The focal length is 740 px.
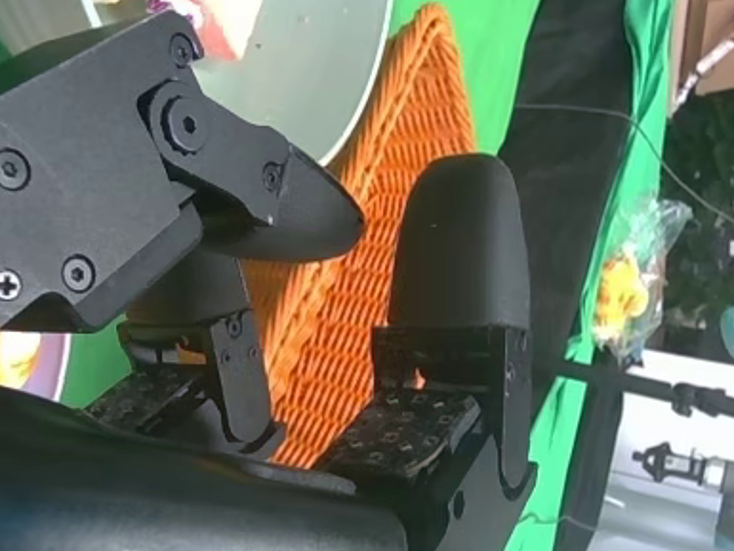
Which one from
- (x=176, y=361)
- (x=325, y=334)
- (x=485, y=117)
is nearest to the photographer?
(x=176, y=361)

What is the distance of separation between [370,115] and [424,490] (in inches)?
11.15

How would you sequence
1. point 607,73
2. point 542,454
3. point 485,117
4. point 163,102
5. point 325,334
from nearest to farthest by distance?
point 163,102 → point 325,334 → point 485,117 → point 542,454 → point 607,73

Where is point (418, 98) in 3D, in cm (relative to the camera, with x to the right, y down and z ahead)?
(3.2, -10.9, 46.8)

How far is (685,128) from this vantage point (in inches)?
159.30

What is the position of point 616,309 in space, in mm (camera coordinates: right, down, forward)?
(377, 52, 1097)

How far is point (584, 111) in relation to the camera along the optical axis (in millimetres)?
1141

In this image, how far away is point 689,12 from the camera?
2096 millimetres

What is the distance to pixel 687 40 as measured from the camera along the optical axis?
7.093 ft

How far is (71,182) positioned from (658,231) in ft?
3.666

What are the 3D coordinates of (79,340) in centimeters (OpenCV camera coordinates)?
(-12.4, 2.8, 32.6)

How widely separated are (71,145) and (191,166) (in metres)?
0.020

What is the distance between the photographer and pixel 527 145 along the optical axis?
1.134 m

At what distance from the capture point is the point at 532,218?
1.069 meters

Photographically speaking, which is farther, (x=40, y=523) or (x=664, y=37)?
(x=664, y=37)

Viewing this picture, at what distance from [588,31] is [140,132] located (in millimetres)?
1218

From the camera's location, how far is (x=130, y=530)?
70 mm

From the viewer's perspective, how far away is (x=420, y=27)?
0.416 m

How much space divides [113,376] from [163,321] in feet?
0.641

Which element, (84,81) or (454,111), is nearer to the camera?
(84,81)

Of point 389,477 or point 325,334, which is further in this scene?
point 325,334

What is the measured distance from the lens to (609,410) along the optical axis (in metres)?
1.295
